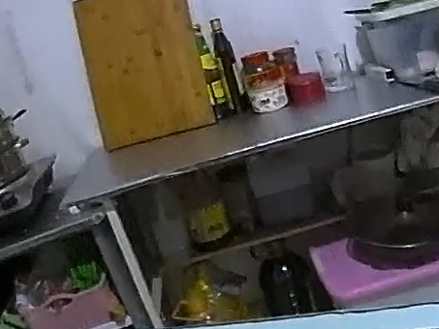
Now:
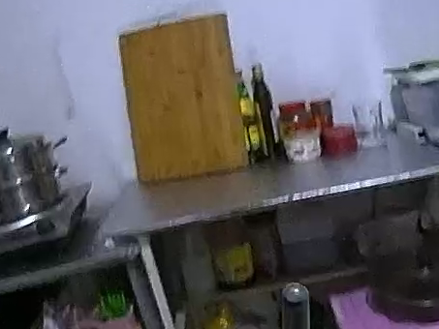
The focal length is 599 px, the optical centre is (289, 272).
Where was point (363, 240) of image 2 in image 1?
[340, 187]
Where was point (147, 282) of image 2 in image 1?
[116, 246]
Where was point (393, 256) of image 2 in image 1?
[372, 202]
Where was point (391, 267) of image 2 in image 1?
[371, 214]
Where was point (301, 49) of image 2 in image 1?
[260, 0]
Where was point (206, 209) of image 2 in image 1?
[173, 166]
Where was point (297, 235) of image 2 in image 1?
[271, 187]
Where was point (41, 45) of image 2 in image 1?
out of view
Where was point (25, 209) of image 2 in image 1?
out of view
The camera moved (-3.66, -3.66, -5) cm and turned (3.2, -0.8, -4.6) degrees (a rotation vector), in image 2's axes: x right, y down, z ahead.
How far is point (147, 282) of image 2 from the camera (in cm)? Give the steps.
Same point in image 1: (116, 246)
Lens distortion: too large to triangulate
Depth by eye ≈ 133.9 cm
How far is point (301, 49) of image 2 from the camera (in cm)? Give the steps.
Same point in image 1: (260, 0)
Lens distortion: too large to triangulate
Depth by eye ≈ 162.7 cm
